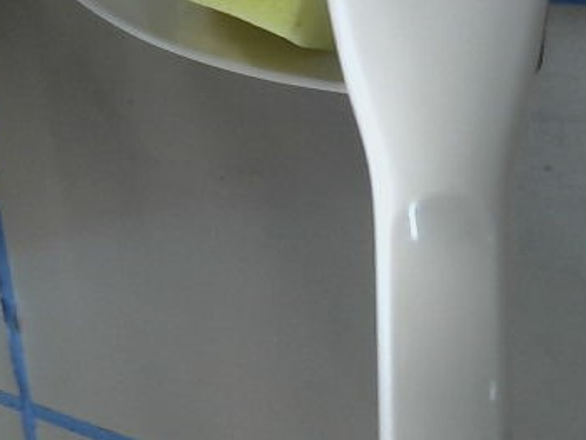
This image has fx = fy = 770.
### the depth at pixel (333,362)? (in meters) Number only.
0.321

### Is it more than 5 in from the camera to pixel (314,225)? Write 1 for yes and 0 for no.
1

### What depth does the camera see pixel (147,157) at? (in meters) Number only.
0.338

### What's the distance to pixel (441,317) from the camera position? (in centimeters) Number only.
12.7

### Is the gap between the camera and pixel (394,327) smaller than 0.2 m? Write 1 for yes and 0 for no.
1

